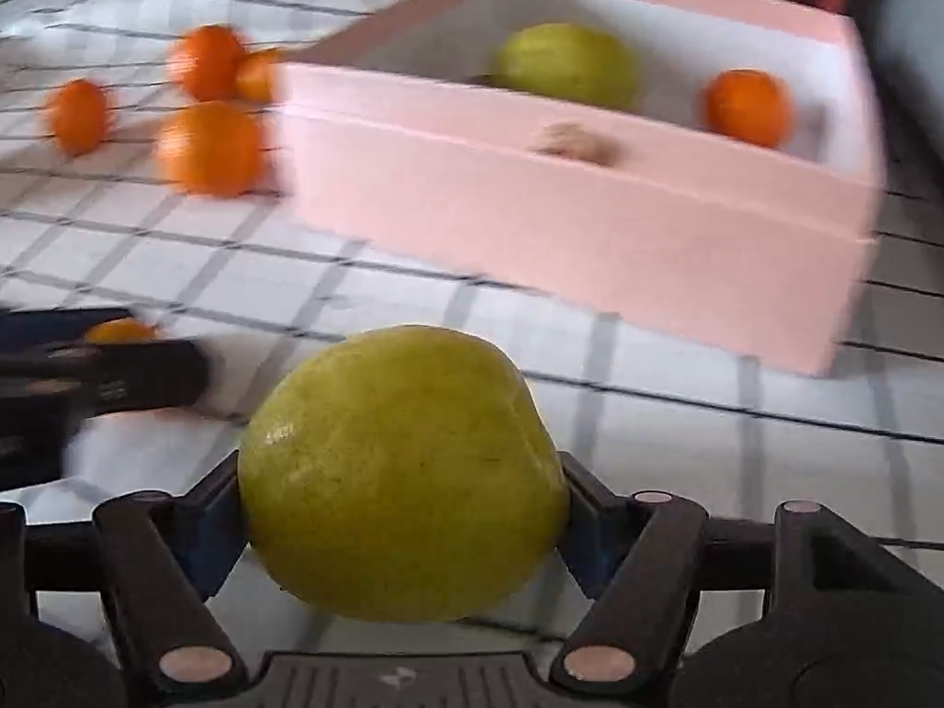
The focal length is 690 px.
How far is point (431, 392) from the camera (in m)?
0.109
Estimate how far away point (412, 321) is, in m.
0.222
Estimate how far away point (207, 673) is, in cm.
5.5
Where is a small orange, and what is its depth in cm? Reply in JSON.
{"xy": [208, 148], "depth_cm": 26.8}
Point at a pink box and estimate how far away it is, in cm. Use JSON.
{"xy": [713, 240], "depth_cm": 17.9}
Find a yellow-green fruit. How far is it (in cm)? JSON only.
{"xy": [398, 471], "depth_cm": 10.3}
